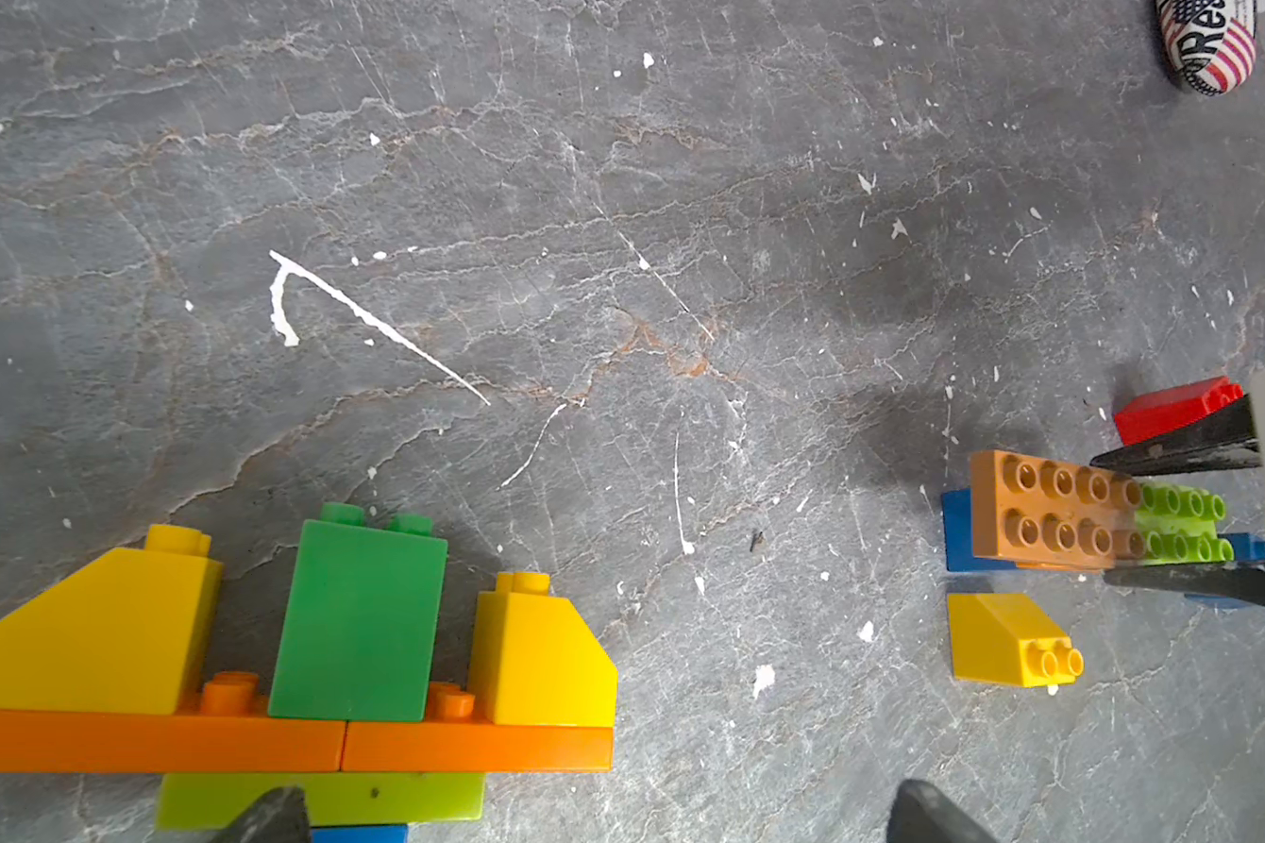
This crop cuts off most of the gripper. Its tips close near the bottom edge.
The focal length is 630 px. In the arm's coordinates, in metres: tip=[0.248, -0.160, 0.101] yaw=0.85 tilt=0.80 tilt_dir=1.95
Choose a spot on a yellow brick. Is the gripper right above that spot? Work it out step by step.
Yellow brick: pixel (105, 643)
Spot straight below the gripper: (492, 762)
Offset right in the picture ≈ -0.074 m
Offset up in the picture ≈ 0.025 m
Picture right, in the arm's axes = (cos(yaw), sin(yaw)) = (cos(0.85), sin(0.85)) = (0.660, 0.751)
Picture up, in the arm's axes = (-sin(yaw), cos(yaw)) = (-0.751, 0.660)
Move = offset right × picture right + offset up × picture up = -0.074 × (0.660, 0.751) + 0.025 × (-0.751, 0.660) = (-0.068, -0.039) m
Target = tip + move = (0.248, -0.160) + (-0.068, -0.039) = (0.180, -0.199) m
Distance to move = √((-0.068)² + (-0.039)²) = 0.078 m
Lined up (within 0.02 m)? 0.078 ≥ 0.02, so no
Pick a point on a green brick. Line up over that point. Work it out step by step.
Green brick: pixel (357, 643)
Spot straight below the gripper: (492, 762)
Offset right in the picture ≈ -0.031 m
Offset up in the picture ≈ 0.025 m
Picture right, in the arm's axes = (cos(yaw), sin(yaw)) = (cos(0.85), sin(0.85)) = (0.660, 0.751)
Picture up, in the arm's axes = (-sin(yaw), cos(yaw)) = (-0.751, 0.660)
Move = offset right × picture right + offset up × picture up = -0.031 × (0.660, 0.751) + 0.025 × (-0.751, 0.660) = (-0.039, -0.007) m
Target = tip + move = (0.248, -0.160) + (-0.039, -0.007) = (0.209, -0.167) m
Distance to move = √((-0.039)² + (-0.007)²) = 0.040 m
Lined up to begin with (within 0.02 m)? 0.040 ≥ 0.02, so no
